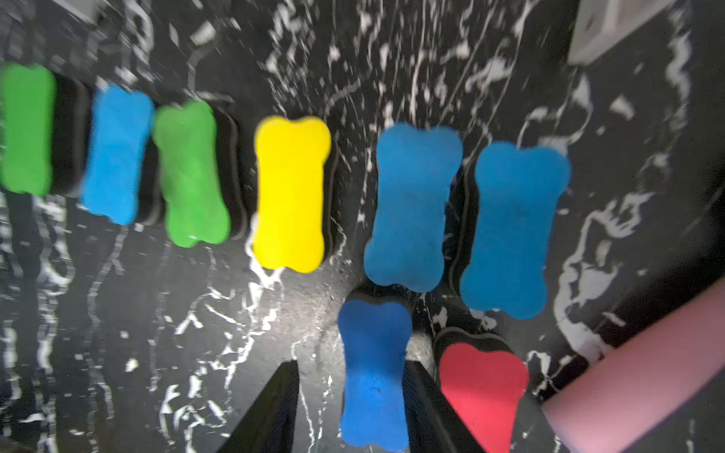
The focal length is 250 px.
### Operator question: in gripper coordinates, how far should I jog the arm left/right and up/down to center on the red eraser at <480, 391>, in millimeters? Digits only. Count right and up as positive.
(59, -28)

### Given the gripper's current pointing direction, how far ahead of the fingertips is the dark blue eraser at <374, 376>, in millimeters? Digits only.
14

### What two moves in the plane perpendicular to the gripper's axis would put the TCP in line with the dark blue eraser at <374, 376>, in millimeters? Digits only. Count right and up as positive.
(10, -21)

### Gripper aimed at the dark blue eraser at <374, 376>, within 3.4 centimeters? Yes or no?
yes

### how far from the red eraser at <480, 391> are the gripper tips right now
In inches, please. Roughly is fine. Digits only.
3

